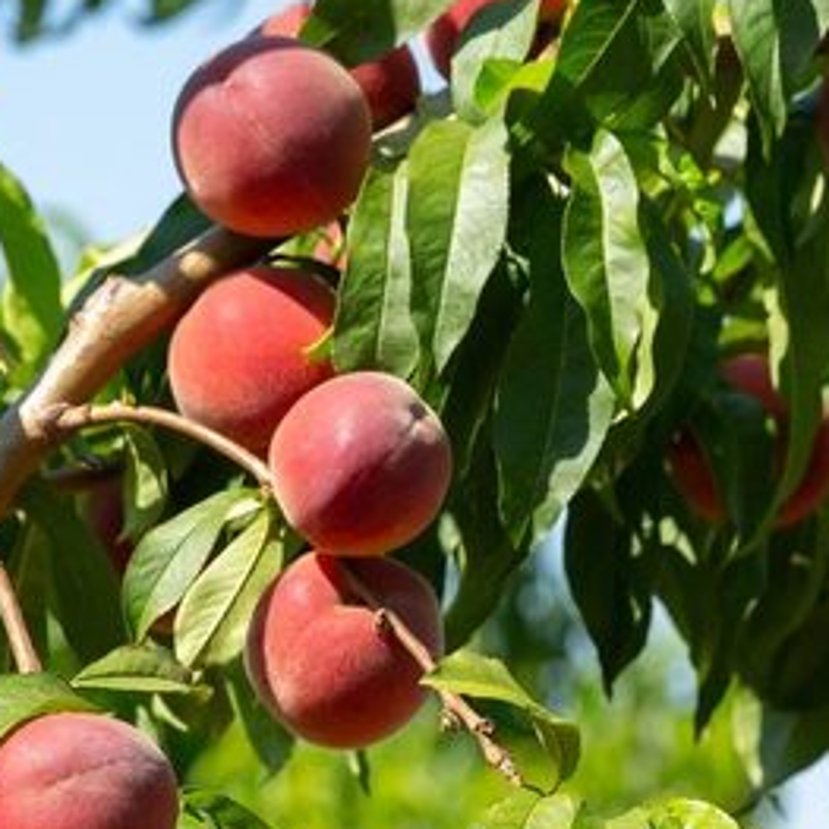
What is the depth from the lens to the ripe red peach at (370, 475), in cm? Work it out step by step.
Edge pixels: (359, 371), (359, 558)
Actual size across the view ~ 7.5 cm
Size in the image = 558 - 371 = 187 px
Focal length ~ 2850 px
Distance = focal length * actual size / size in the image = 2850 * 7.5 / 187 = 114.3 cm
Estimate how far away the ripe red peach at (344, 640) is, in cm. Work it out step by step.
Edge pixels: (246, 646), (442, 646)
Actual size across the view ~ 8.1 cm
Size in the image = 442 - 246 = 196 px
Distance = focal length * actual size / size in the image = 2850 * 8.1 / 196 = 117.8 cm
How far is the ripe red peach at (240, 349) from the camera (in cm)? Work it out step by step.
Edge pixels: (262, 265), (262, 456)
Actual size across the view ~ 8.4 cm
Size in the image = 456 - 265 = 191 px
Distance = focal length * actual size / size in the image = 2850 * 8.4 / 191 = 125.3 cm
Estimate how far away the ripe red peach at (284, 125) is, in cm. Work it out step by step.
Edge pixels: (271, 36), (271, 241)
Actual size across the view ~ 9.0 cm
Size in the image = 241 - 36 = 205 px
Distance = focal length * actual size / size in the image = 2850 * 9.0 / 205 = 125.1 cm
